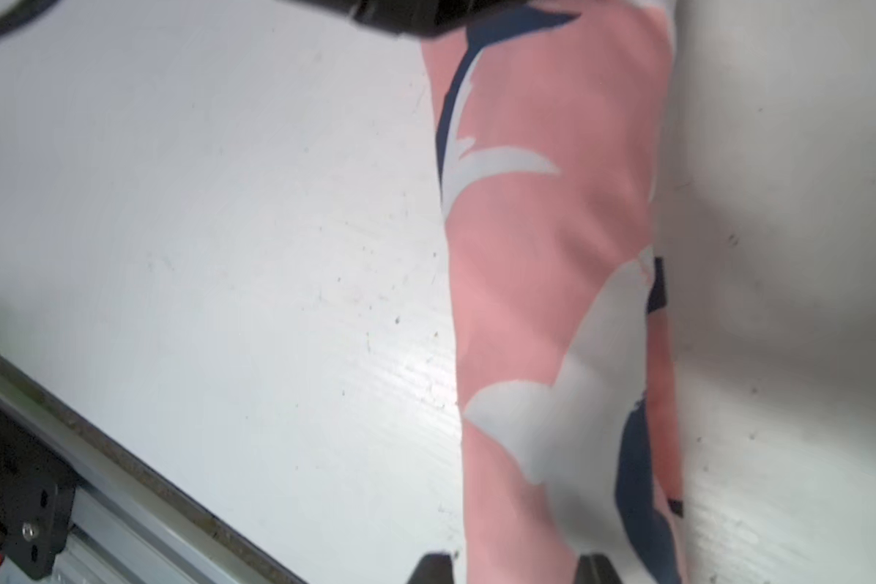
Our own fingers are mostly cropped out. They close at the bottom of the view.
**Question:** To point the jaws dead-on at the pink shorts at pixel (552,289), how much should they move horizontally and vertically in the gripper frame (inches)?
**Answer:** Right by 0.4 in; up by 1.4 in

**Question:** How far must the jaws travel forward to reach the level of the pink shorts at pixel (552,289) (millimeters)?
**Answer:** About 47 mm

